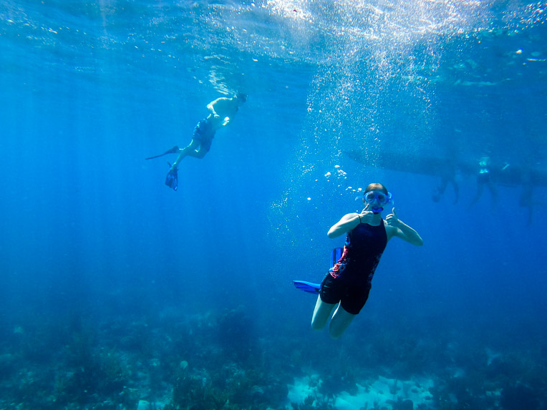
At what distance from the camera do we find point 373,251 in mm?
3780

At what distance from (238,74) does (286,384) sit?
1501cm

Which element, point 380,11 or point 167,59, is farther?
point 167,59

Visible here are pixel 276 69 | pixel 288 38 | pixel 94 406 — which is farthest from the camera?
pixel 276 69

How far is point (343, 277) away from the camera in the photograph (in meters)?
3.86

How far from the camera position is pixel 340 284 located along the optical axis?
388cm

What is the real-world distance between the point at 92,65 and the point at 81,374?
17098 mm

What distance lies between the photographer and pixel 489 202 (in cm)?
7064

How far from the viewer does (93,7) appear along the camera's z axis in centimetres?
1209

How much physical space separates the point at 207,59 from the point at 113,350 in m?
13.5

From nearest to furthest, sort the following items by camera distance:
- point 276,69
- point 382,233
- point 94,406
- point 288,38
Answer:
1. point 382,233
2. point 94,406
3. point 288,38
4. point 276,69

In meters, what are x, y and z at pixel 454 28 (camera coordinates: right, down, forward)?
(5.70, -5.53, 10.35)

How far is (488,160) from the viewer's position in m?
27.0

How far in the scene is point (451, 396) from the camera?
10295mm

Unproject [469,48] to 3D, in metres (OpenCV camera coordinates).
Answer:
(6.79, -5.44, 11.42)

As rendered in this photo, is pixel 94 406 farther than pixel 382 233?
Yes

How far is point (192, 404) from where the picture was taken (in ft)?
23.9

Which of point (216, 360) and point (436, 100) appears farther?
point (436, 100)

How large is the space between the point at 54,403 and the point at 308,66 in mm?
15335

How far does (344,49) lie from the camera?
12.8 metres

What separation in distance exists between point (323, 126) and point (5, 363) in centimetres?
2355

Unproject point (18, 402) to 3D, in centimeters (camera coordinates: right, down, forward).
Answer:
(-669, 518, 813)

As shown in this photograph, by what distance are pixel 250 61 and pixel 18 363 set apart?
1511cm
